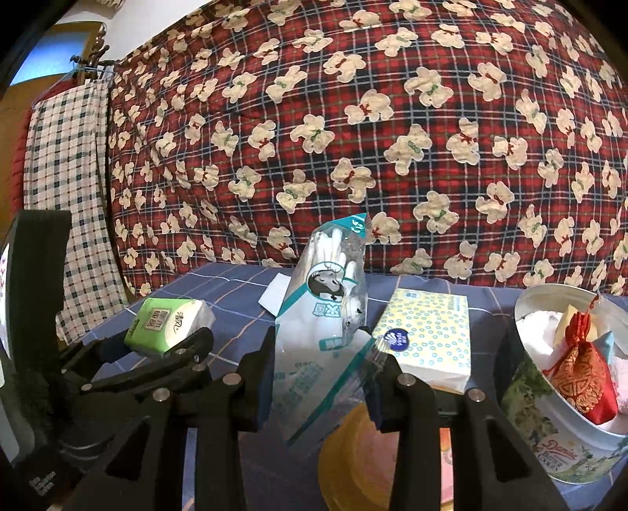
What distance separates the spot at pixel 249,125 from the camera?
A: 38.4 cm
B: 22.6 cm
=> A
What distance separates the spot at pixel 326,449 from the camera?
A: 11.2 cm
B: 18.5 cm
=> A
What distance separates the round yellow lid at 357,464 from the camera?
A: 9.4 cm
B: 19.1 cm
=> A
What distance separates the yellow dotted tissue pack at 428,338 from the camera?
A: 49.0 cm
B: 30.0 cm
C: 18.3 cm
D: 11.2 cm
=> C
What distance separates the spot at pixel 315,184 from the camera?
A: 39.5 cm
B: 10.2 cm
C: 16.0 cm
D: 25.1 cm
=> A
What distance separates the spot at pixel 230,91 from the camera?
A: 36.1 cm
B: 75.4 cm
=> A
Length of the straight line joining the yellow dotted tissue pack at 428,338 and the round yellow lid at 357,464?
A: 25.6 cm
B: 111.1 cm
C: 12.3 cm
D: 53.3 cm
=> C
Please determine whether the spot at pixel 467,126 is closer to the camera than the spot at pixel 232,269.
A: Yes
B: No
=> A
